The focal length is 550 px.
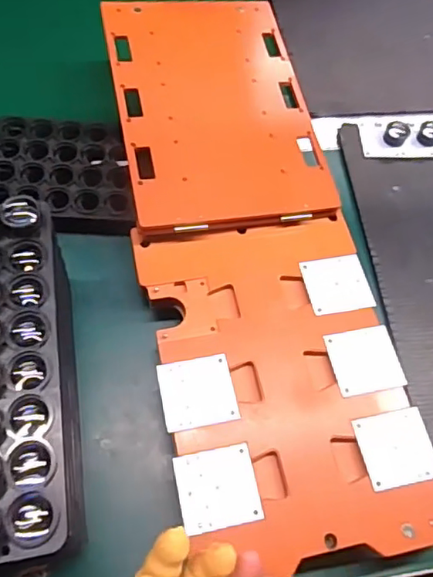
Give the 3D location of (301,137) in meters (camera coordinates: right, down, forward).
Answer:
(0.071, -0.126, 0.448)

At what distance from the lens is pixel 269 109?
454mm

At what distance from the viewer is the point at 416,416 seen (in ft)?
1.210

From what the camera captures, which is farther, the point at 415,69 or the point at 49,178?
the point at 415,69

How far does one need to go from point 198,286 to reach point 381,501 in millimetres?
184

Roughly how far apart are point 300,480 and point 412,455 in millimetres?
75

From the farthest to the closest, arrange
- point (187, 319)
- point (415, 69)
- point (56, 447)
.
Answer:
point (415, 69) > point (187, 319) > point (56, 447)

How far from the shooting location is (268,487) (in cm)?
34.5

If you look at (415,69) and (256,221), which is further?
(415,69)

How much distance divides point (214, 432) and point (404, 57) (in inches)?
18.53

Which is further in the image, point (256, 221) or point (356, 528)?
point (256, 221)

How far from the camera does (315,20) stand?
0.603 meters

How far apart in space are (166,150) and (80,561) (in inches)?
11.46

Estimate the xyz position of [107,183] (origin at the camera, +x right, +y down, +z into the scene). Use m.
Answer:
(-0.089, -0.087, 0.442)

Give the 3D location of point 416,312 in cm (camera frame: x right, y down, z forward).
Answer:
(15.9, 1.8, 44.0)

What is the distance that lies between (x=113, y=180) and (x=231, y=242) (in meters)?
0.113

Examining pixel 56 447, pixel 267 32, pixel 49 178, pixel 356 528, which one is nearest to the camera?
pixel 56 447

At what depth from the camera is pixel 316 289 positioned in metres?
0.407

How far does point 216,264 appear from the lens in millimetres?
409

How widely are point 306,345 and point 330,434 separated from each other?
6.2cm

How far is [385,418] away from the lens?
368 mm

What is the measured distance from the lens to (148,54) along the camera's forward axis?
1.492 ft

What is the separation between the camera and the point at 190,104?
443 millimetres
